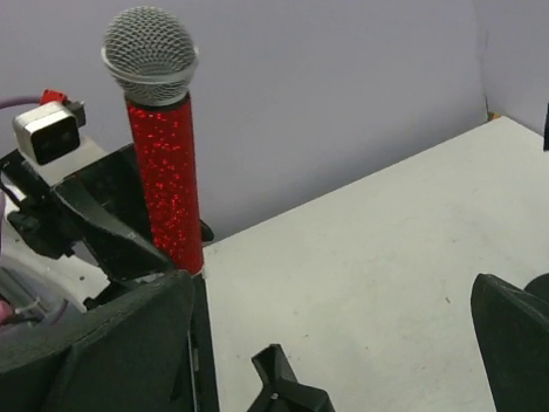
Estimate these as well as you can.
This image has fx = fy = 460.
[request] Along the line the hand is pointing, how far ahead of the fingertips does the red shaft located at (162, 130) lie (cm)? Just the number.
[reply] 15.1
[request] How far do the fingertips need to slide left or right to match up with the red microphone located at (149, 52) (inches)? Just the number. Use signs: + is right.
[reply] -4.0
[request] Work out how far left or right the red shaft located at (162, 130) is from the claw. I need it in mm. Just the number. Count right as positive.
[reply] -110
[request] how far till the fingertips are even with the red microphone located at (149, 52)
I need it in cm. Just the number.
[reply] 15.2
